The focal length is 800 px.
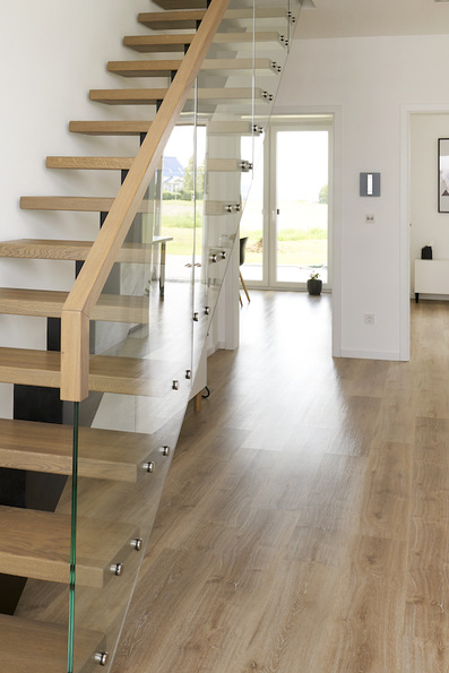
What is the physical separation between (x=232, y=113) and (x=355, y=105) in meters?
3.10

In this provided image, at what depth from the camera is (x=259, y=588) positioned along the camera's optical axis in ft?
9.41

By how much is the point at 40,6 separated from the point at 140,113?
4.35 feet

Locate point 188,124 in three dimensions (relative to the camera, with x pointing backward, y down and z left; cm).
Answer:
(-310, -83, 14)

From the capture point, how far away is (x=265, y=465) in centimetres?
421

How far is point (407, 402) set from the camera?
5.44 metres

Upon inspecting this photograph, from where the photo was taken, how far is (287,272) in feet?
38.0

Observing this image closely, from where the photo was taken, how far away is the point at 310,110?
6.77m

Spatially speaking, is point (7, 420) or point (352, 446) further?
point (352, 446)

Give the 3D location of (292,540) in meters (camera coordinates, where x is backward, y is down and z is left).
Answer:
(-3.29, 0.81, -0.27)

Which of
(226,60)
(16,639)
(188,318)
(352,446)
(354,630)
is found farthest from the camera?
(352,446)

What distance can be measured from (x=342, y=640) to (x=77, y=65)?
3136 mm

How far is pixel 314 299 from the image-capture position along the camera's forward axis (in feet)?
35.1

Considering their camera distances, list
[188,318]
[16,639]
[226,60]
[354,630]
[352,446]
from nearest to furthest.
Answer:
1. [16,639]
2. [354,630]
3. [188,318]
4. [226,60]
5. [352,446]

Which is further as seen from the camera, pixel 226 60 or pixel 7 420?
pixel 226 60

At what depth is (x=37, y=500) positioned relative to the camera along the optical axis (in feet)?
9.33

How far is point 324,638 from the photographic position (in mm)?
2548

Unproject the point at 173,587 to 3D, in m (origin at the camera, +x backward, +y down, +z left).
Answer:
(-2.87, 0.87, 0.18)

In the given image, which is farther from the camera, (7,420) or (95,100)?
(95,100)

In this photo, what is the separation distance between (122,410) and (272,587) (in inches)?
40.4

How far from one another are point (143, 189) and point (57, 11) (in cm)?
191

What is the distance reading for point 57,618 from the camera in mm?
2666

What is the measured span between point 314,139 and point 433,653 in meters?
9.42
